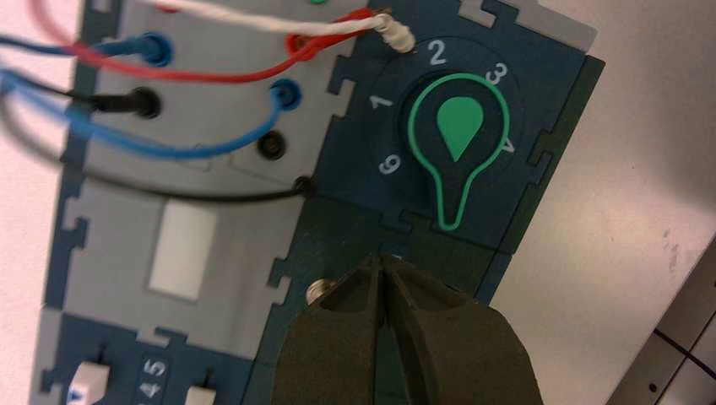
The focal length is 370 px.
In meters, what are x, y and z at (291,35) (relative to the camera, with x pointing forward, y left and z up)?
(0.150, 0.027, 0.070)

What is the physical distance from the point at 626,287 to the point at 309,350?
12.73 inches

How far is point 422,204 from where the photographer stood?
0.176m

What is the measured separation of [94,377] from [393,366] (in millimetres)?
159

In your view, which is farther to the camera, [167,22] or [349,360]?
[167,22]

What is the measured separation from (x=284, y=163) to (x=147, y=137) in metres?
0.061

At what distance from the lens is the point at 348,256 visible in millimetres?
183

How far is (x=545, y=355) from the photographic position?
1.022 ft

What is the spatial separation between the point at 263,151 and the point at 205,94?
0.113 feet

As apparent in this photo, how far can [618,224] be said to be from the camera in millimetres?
280

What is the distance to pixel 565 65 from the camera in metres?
0.161

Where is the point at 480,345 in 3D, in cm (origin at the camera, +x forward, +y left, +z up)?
(7.5, -2.5, -2.9)

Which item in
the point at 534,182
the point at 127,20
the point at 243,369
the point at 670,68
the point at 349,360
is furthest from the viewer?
the point at 670,68

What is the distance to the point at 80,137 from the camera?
0.160 m

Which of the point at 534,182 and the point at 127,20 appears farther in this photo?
the point at 534,182

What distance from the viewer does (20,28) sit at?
226 mm

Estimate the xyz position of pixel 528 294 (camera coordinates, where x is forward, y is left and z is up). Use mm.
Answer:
(294, -139, -73)

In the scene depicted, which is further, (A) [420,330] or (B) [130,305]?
(B) [130,305]

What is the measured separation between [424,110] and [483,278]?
0.096m

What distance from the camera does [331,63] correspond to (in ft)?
0.513

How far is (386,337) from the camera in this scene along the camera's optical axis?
0.199m

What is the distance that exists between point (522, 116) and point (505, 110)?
0.027 meters

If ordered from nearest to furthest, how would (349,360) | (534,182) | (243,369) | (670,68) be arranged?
(349,360)
(534,182)
(243,369)
(670,68)
